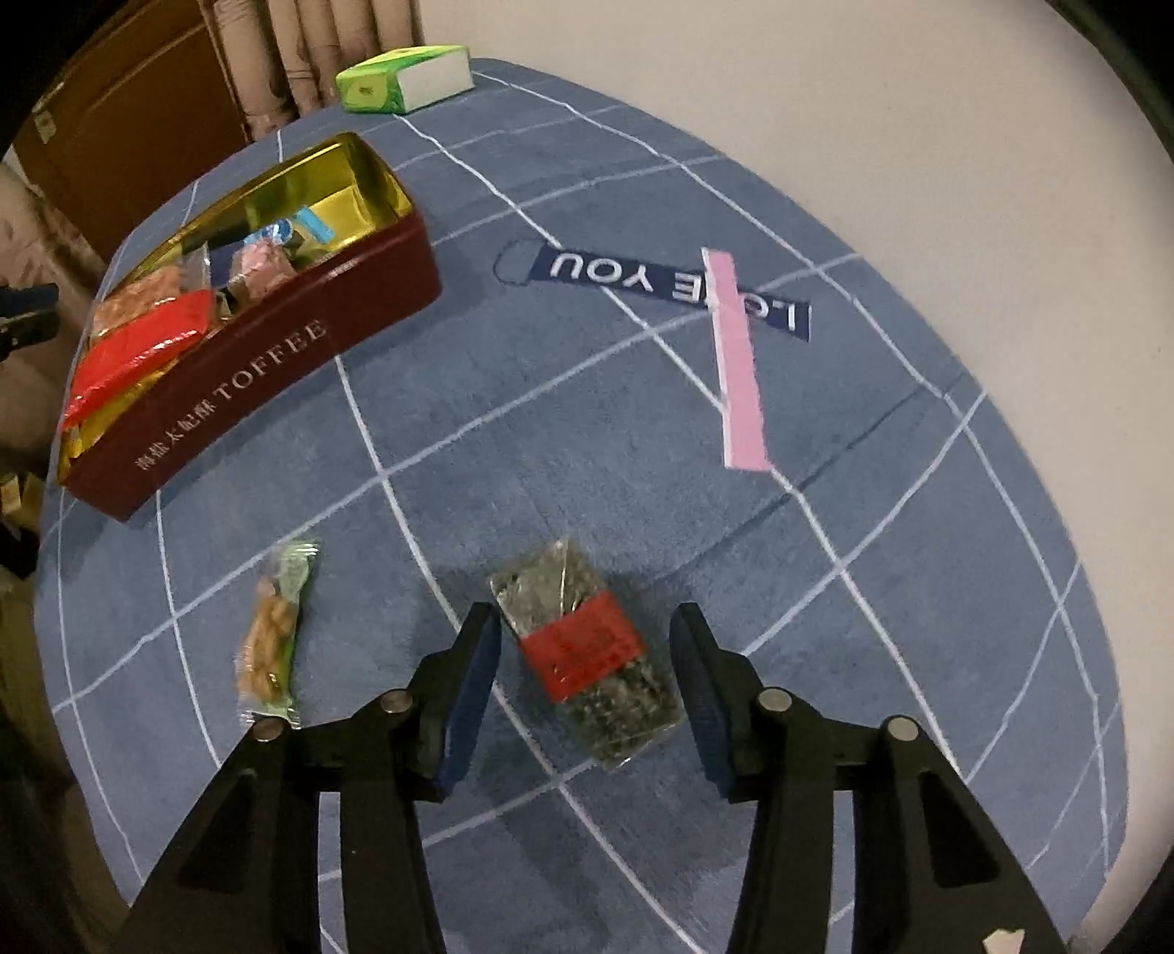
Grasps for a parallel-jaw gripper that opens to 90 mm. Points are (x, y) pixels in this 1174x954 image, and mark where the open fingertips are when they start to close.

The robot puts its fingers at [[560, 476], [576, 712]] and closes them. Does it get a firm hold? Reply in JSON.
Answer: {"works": false, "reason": "finger_hits_object"}

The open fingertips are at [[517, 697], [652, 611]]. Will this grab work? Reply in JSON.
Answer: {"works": true}

